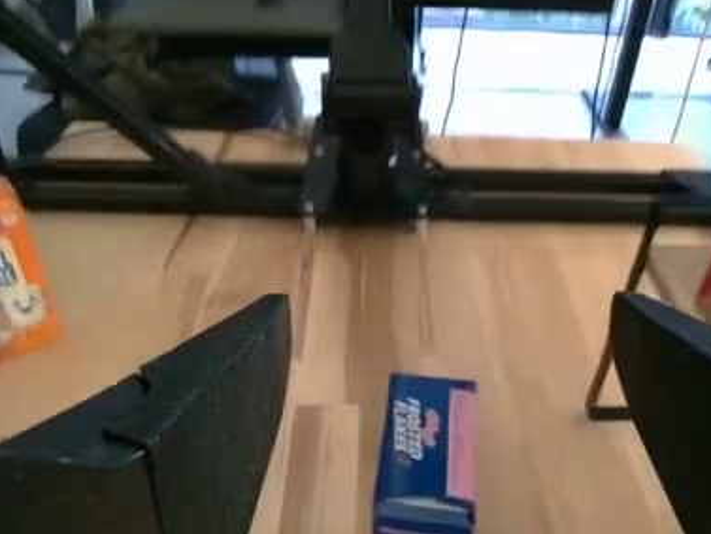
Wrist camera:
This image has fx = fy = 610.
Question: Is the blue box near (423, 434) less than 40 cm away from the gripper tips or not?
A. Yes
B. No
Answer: A

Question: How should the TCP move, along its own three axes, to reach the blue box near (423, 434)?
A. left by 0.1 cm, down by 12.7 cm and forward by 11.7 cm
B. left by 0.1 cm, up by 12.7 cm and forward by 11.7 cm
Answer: A

